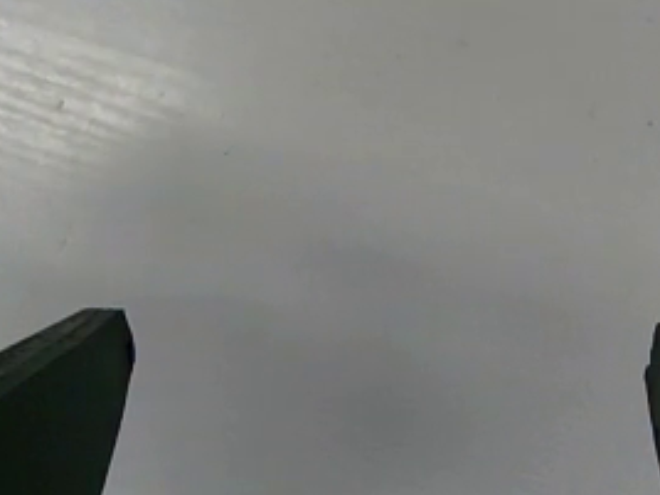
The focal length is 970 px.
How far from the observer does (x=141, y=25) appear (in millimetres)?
313

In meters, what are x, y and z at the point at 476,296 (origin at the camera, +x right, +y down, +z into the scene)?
(0.052, 0.017, 0.341)

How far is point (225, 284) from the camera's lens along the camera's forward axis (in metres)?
0.325

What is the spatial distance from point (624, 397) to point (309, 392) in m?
0.120

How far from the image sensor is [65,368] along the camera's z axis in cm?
12.9

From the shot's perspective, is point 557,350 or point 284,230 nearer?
point 284,230

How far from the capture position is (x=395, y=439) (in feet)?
1.117

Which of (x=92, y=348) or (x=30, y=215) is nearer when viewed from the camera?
(x=92, y=348)

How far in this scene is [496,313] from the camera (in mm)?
343

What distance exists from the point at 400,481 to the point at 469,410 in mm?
35

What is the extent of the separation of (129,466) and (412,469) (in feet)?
0.317

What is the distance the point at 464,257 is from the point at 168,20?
0.127m

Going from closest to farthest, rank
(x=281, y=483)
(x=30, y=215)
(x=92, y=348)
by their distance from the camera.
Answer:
(x=92, y=348) → (x=30, y=215) → (x=281, y=483)

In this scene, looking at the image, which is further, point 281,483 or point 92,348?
point 281,483

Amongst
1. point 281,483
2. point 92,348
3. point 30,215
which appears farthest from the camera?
point 281,483

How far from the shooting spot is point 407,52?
33.0 cm

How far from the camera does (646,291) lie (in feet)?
1.162

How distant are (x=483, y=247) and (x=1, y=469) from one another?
24.8 cm

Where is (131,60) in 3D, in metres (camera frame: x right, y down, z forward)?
(-0.062, -0.060, 0.314)

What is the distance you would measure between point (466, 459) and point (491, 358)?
0.123 feet

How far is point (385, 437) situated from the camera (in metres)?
0.340

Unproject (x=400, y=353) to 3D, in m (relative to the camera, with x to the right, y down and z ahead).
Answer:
(0.025, 0.037, 0.338)

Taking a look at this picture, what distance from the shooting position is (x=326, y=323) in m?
0.332
